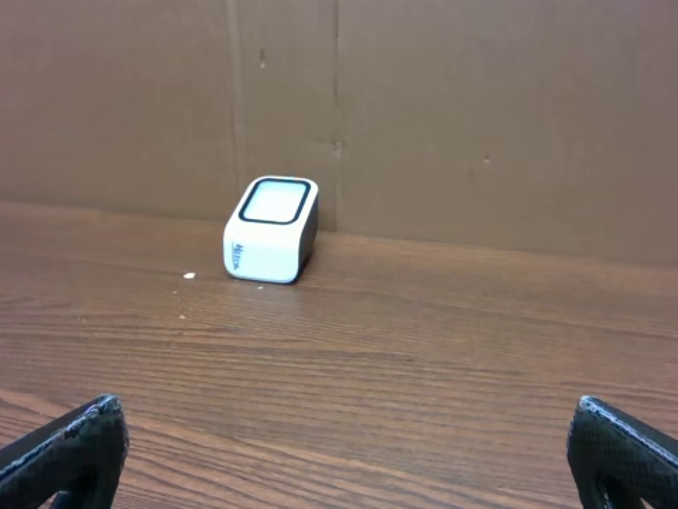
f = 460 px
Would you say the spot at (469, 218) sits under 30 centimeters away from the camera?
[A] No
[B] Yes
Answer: [A] No
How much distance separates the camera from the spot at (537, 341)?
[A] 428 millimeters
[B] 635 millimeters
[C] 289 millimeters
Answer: [A] 428 millimeters
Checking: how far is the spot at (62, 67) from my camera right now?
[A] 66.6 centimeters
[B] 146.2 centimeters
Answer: [A] 66.6 centimeters
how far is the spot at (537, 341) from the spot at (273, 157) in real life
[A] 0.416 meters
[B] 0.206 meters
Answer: [A] 0.416 meters
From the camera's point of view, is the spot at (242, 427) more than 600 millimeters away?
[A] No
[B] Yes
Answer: [A] No
